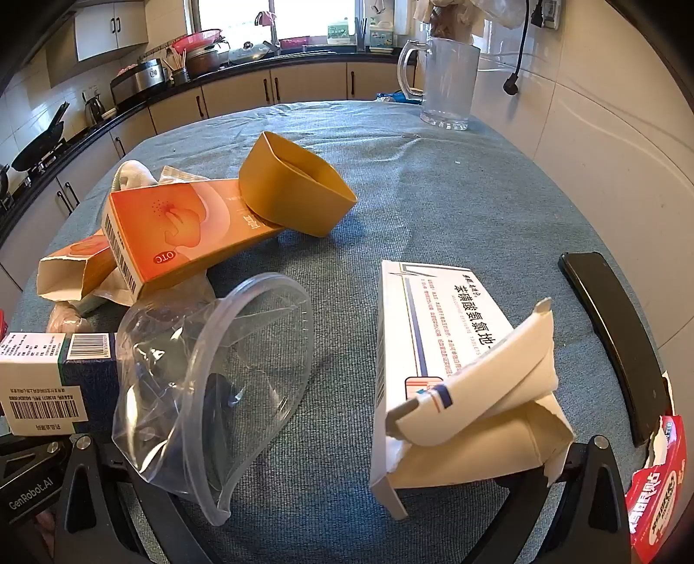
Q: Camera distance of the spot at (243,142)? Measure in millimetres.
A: 276 mm.
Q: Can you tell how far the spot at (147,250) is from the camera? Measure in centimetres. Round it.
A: 8 cm.
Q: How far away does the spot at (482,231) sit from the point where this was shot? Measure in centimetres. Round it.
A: 17 cm.
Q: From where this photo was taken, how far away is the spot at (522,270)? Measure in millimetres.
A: 152 mm.
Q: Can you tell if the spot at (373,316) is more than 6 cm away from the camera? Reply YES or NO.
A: YES.
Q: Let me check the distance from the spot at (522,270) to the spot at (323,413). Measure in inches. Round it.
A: 6 in.
